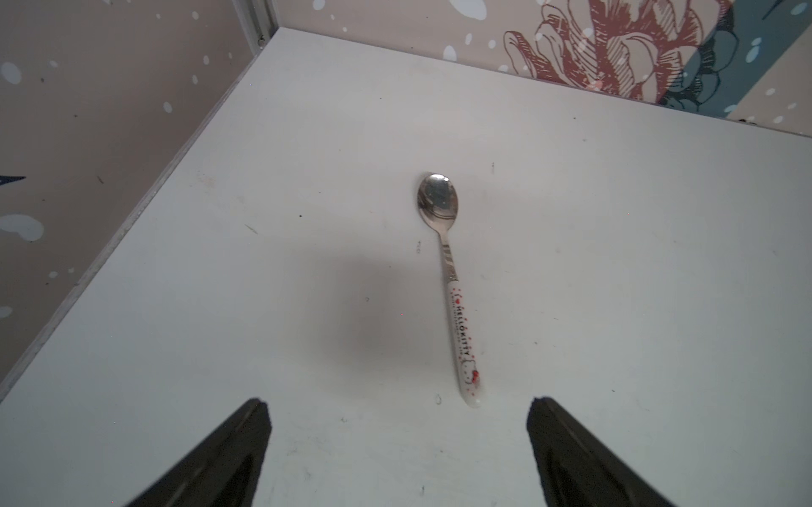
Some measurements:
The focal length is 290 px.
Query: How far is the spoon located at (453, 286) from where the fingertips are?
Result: ~13.3 centimeters.
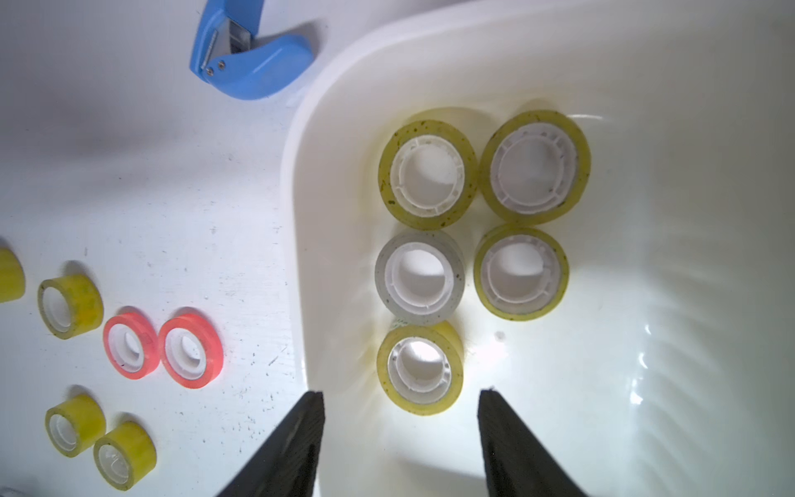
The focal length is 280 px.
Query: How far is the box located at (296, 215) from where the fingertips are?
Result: ~7.2 centimeters.
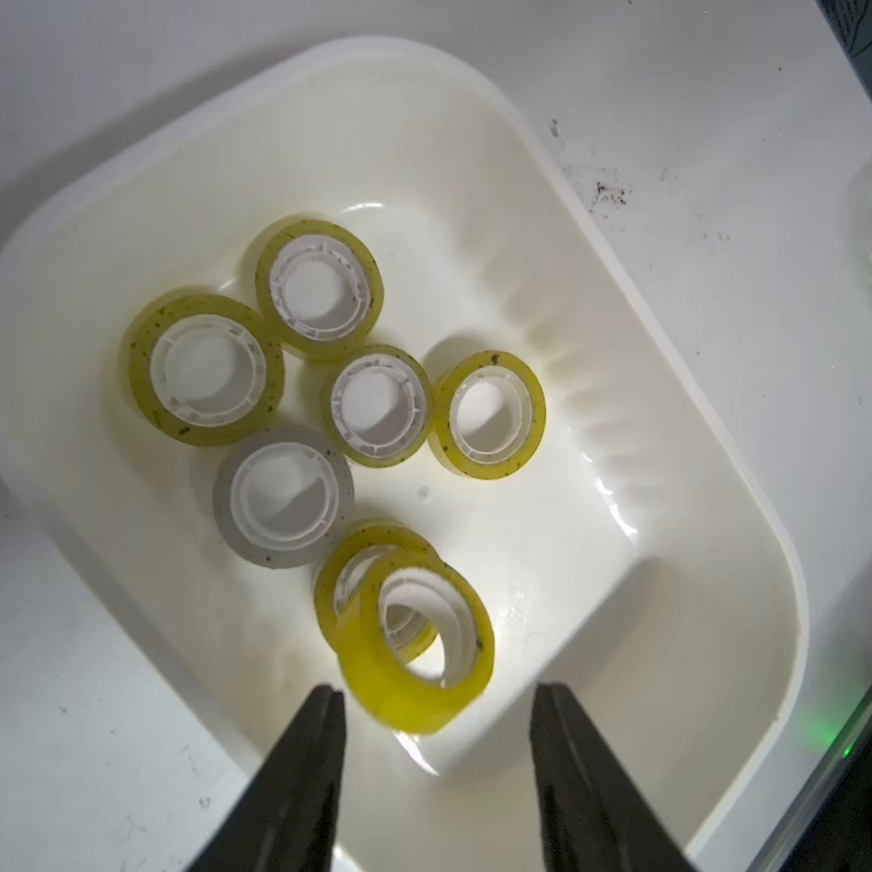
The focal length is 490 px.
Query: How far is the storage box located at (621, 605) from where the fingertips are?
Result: ~14.9 centimeters.
